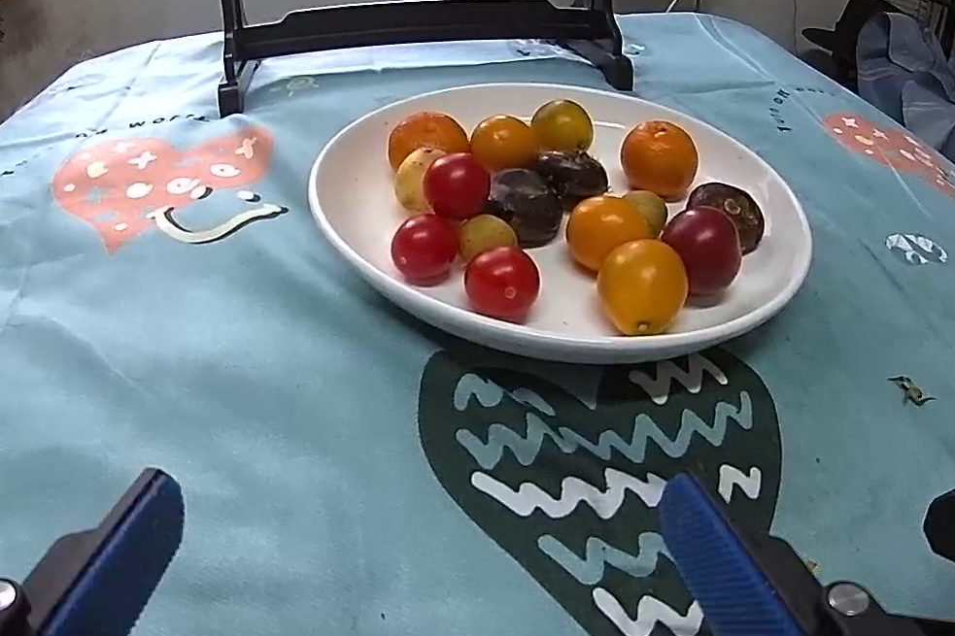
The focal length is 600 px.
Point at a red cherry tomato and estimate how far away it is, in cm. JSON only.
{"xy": [503, 276], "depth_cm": 23.0}
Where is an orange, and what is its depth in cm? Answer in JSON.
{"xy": [660, 157], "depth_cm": 30.4}
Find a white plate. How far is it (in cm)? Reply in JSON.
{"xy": [358, 210], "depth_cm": 30.3}
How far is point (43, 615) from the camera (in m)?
0.061
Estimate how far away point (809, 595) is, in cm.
6.6
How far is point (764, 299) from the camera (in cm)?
22.9
